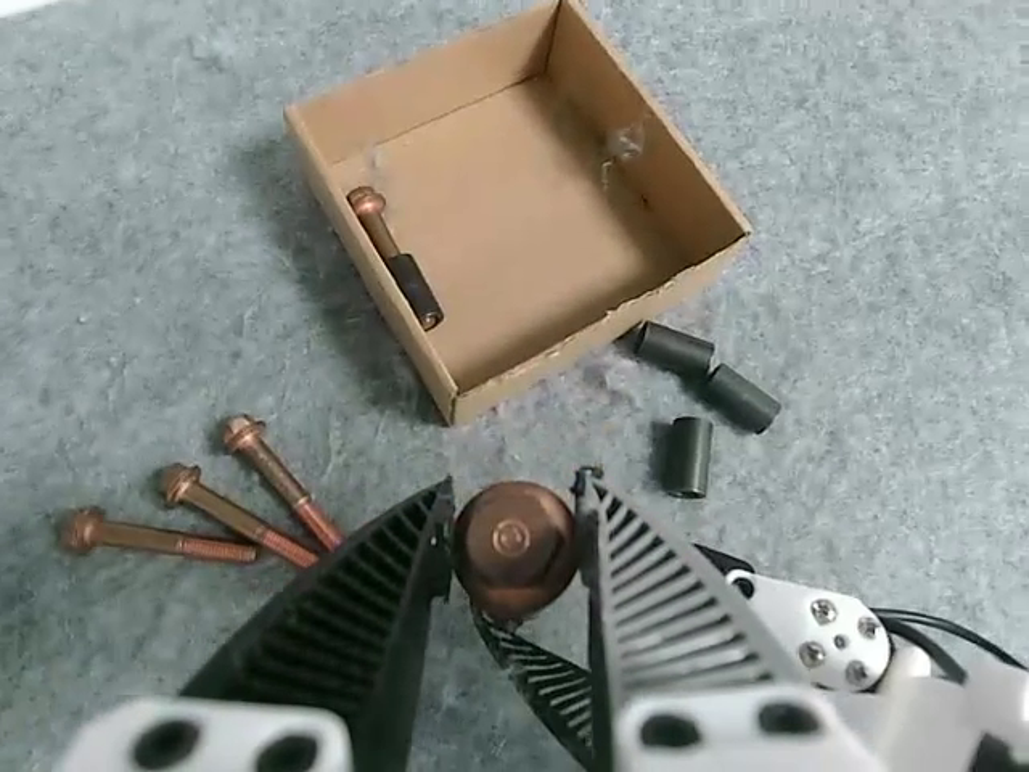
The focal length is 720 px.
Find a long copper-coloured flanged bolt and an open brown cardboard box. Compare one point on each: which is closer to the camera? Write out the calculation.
Long copper-coloured flanged bolt: pixel (515, 547), depth ≈ 12.2 cm
Open brown cardboard box: pixel (669, 177), depth ≈ 34.9 cm
Compare the depths: 12.2 < 34.9
Closer to the camera: long copper-coloured flanged bolt
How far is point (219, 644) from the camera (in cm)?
29.2
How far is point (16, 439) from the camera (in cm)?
31.1
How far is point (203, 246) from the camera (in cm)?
35.0
